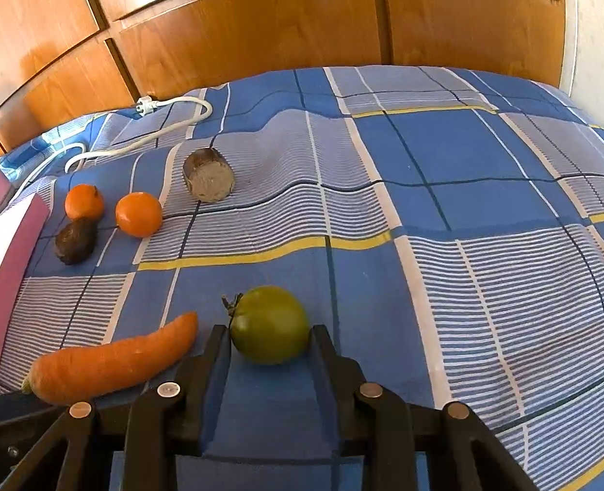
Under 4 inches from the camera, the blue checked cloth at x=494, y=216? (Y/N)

N

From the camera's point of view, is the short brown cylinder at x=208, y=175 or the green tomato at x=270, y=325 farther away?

the short brown cylinder

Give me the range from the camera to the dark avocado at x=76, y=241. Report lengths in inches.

7 inches

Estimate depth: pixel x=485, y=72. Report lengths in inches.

13 inches

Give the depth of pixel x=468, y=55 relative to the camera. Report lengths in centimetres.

34 centimetres

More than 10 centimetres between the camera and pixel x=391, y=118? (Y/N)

Y

